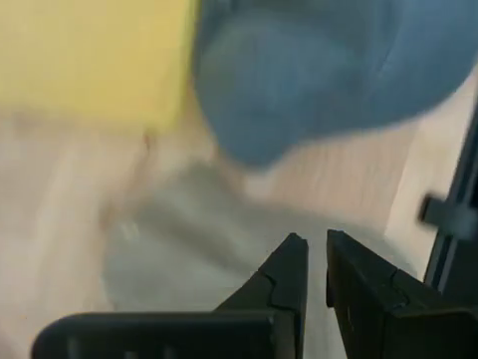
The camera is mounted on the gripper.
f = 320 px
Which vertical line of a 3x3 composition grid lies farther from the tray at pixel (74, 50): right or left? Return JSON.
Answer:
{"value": "right"}
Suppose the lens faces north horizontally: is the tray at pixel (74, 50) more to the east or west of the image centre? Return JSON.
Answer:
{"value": "west"}
